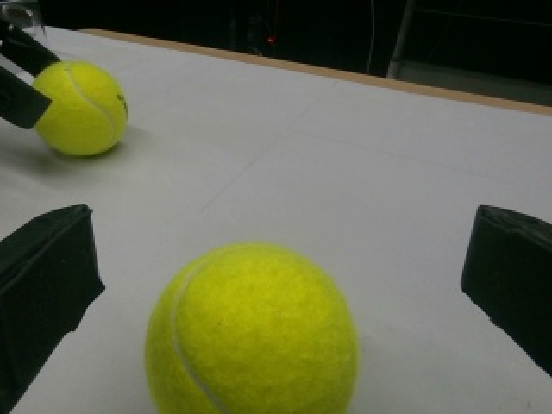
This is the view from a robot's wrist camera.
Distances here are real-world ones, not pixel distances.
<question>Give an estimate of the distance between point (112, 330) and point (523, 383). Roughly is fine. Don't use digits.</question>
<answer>seventeen centimetres</answer>
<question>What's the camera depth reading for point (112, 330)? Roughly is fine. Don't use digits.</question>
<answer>sixteen centimetres</answer>
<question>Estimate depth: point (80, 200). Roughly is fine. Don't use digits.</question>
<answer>twenty-three centimetres</answer>
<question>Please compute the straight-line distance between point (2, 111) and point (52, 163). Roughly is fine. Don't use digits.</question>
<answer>seven centimetres</answer>
